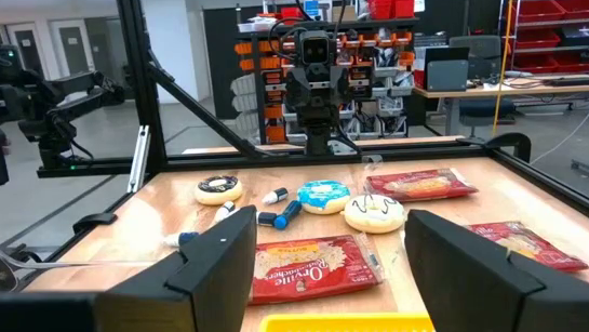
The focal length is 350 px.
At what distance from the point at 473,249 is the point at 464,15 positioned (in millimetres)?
4335

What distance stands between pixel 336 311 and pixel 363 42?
83.88 inches

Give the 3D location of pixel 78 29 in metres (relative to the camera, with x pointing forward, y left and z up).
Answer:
(3.946, 2.470, 1.556)

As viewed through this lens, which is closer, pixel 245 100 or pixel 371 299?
pixel 371 299

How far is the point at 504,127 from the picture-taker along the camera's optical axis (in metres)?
3.783

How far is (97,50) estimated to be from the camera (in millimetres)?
4017

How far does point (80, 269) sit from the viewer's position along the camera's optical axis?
43.9 centimetres

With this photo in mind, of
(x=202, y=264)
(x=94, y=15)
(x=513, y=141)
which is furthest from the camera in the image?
(x=94, y=15)

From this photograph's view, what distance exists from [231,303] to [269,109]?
2.849 m

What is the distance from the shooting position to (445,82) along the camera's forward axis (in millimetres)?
2203

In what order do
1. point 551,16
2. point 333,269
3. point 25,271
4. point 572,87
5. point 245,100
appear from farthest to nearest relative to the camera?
point 551,16 → point 245,100 → point 572,87 → point 25,271 → point 333,269

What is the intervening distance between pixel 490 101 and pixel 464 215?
2.573 meters

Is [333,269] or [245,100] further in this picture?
[245,100]

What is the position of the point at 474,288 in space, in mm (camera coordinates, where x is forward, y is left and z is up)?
(71, -37, -25)

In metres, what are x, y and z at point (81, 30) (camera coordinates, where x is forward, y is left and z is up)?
(3.949, 2.434, 1.544)

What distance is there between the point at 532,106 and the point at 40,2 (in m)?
5.994

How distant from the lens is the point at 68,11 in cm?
390.2

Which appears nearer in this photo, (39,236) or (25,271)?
(25,271)

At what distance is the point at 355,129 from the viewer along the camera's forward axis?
2.393 metres

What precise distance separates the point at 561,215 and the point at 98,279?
61.9 cm

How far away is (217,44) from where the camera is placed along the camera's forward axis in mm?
3755

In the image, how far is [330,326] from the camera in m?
0.259

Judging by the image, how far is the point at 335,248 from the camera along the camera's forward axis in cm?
42.9
